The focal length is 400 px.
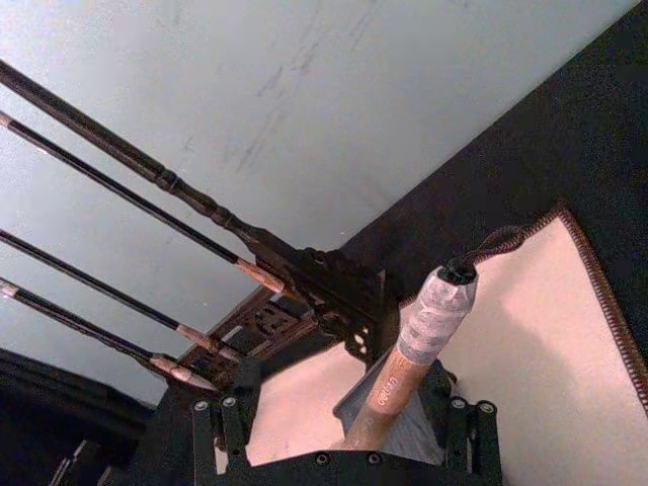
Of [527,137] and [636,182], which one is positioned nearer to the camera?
[636,182]

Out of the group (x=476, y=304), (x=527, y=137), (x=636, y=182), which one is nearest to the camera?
(x=636, y=182)

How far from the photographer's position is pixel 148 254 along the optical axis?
597 millimetres

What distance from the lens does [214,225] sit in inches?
20.80

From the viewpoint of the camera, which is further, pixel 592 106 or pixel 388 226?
pixel 388 226

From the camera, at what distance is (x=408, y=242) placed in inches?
14.81

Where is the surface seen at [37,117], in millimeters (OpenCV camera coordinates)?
(-323, -143, 449)

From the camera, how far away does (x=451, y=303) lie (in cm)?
10.9

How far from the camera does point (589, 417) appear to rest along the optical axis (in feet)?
0.56

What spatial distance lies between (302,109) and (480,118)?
0.557ft

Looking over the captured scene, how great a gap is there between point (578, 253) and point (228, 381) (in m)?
0.35

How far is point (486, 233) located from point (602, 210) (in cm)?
8.0

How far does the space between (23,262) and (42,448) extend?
0.49m

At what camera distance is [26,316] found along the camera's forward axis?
796 mm

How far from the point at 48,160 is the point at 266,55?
32.9 cm

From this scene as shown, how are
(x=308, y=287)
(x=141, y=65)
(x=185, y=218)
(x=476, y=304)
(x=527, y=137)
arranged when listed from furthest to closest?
(x=185, y=218) → (x=141, y=65) → (x=527, y=137) → (x=308, y=287) → (x=476, y=304)

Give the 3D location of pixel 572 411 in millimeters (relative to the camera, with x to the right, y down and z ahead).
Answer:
(112, 75, 177)

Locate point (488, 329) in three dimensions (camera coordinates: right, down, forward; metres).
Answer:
(0.101, 0.052, 0.241)

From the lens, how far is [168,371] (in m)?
0.41

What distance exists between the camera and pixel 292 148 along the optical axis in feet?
1.40

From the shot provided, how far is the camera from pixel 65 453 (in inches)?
35.60

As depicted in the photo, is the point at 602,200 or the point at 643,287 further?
the point at 602,200

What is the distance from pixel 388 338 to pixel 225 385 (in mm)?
222
